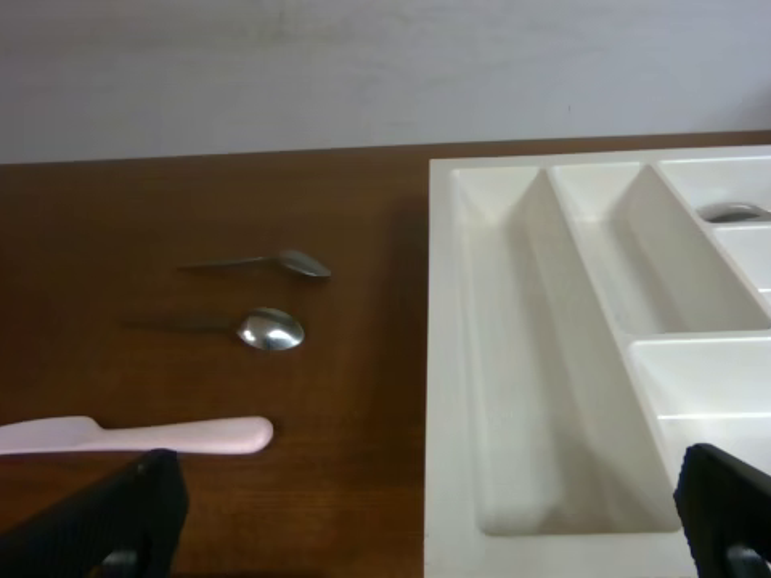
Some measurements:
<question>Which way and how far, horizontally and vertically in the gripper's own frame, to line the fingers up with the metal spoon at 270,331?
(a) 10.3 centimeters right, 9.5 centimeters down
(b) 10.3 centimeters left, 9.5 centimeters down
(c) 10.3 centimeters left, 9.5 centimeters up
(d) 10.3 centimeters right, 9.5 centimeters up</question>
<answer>b</answer>
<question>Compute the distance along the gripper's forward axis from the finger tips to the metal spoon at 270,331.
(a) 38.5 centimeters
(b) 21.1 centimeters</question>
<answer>b</answer>
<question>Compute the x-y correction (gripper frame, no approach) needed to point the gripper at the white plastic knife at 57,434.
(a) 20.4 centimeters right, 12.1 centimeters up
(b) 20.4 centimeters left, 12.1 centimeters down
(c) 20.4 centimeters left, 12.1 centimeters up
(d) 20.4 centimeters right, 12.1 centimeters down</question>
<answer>b</answer>
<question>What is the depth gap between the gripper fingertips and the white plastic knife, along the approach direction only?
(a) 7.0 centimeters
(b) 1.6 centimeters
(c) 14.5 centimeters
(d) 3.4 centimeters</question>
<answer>c</answer>
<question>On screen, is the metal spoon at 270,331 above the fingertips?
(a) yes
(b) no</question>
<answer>a</answer>
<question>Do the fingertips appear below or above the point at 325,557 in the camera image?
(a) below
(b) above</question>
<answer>b</answer>
